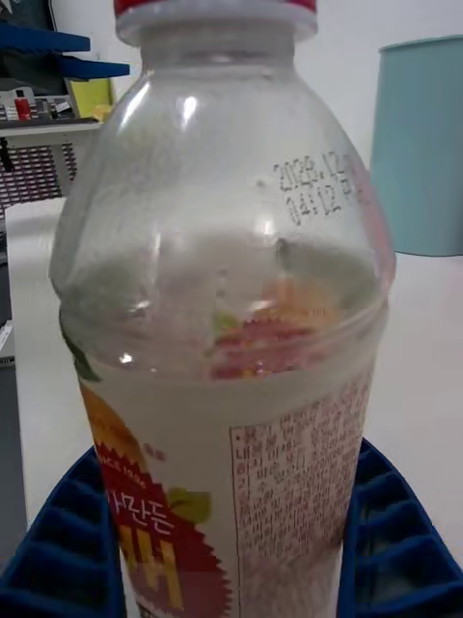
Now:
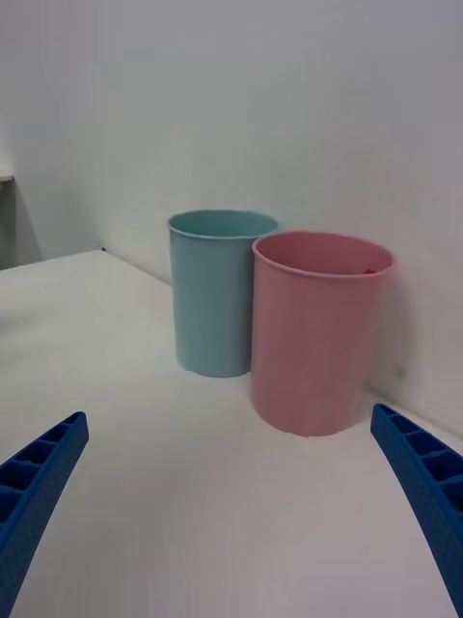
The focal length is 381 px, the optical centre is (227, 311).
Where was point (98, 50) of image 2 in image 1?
out of view
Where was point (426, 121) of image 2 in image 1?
out of view
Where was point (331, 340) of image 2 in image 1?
out of view
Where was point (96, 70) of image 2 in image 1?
out of view
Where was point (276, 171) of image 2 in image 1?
out of view
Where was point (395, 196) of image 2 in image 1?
out of view
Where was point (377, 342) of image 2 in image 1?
out of view
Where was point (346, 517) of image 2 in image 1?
out of view
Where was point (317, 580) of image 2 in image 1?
out of view
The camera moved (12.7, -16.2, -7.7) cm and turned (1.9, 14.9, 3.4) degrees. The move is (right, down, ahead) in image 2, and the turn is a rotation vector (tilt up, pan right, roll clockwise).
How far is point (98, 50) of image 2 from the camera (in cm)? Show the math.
Same point in image 1: out of view, so can't triangulate
Estimated depth ≈ 81.3 cm
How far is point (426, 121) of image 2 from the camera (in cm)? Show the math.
Same point in image 1: out of view, so can't triangulate
Estimated depth ≈ 40.7 cm
